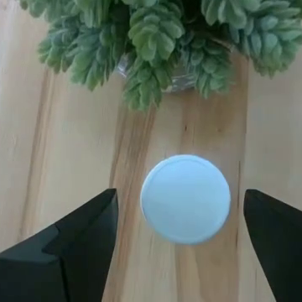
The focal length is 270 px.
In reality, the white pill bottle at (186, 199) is 0.037 meters wide.
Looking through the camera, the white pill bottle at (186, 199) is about 0.110 meters away.
